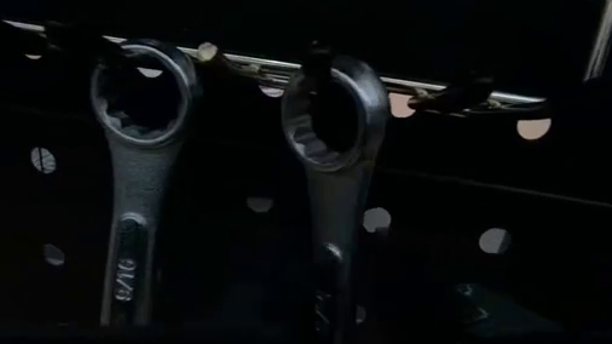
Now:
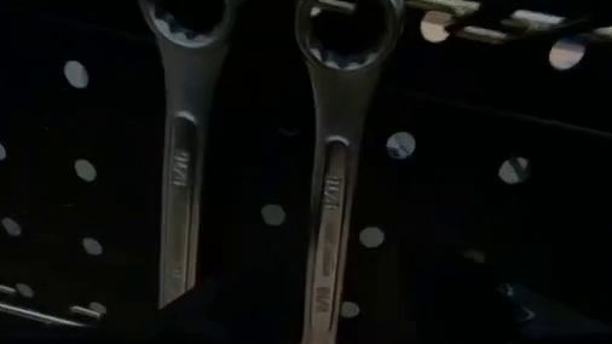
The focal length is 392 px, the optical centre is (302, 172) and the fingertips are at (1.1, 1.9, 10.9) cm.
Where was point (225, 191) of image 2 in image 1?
[186, 277]
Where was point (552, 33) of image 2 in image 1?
[514, 112]
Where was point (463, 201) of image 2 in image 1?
[446, 273]
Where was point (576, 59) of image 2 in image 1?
[544, 130]
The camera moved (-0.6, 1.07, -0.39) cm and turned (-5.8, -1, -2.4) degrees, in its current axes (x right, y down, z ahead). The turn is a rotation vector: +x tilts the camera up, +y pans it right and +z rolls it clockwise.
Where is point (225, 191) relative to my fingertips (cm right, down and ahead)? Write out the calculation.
Match in image 1: (186, 277)
Lens distortion: small
Corrected for the turn = (186, 277) rotated by (5.8, 1, 2.4) degrees = (192, 230)
Parallax in y = 230 − 191 = 39 px
Pixels from centre = 230 − 172 = 58 px
Depth = (focal length × move down − pixels from centre × move ahead) ÷ parallax = (392 × 1.07 − 58 × (-0.39)) ÷ 39 = (419.44 − (-22.62)) ÷ 39 = 442.06 ÷ 39 = 11.3 cm
Right of the camera = (x − centre x) × depth ÷ focal length = (225 − 302) × 11.3 ÷ 392 = -2.2 cm
Down from the camera = (y − centre y) × depth ÷ focal length = (191 − 172) × 11.3 ÷ 392 = 0.5 cm
Offset = (right, down, depth) − fingertips = (-2.2, 0.5, 11.3) − (1.1, 1.9, 10.9) = (-3.3, -1.4, 0.4) cm
Would closing now pinch that exact spot? maybe
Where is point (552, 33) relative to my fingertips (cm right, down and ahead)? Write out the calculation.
Match in image 1: (514, 112)
Lens distortion: small
Corrected for the turn = (514, 112) rotated by (5.8, 1, 2.4) degrees = (531, 79)
Parallax in y = 79 − 33 = 46 px
Pixels from centre = 79 − 172 = -93 px
Depth = (focal length × move down − pixels from centre × move ahead) ÷ parallax = (392 × 1.07 − (-93) × (-0.39)) ÷ 46 = (419.44 − 36.27) ÷ 46 = 383.17 ÷ 46 = 8.3 cm
Right of the camera = (x − centre x) × depth ÷ focal length = (552 − 302) × 8.3 ÷ 392 = 5.3 cm
Down from the camera = (y − centre y) × depth ÷ focal length = (33 − 172) × 8.3 ÷ 392 = -2.9 cm
Offset = (right, down, depth) − fingertips = (5.3, -2.9, 8.3) − (1.1, 1.9, 10.9) = (4.2, -4.8, -2.6) cm
Would closing now pinch that exact spot? no
